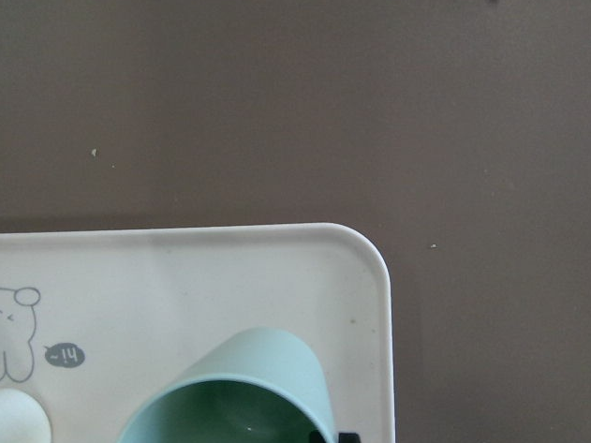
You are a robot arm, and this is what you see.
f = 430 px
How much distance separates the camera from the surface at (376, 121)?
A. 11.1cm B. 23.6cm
B.
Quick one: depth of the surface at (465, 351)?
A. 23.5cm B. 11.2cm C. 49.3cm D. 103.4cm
A.
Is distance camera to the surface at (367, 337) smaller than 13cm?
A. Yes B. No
B.
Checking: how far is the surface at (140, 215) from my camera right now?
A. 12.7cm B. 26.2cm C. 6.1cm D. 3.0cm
B.
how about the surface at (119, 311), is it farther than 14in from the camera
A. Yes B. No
B.
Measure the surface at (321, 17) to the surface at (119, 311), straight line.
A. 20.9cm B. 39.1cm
A.
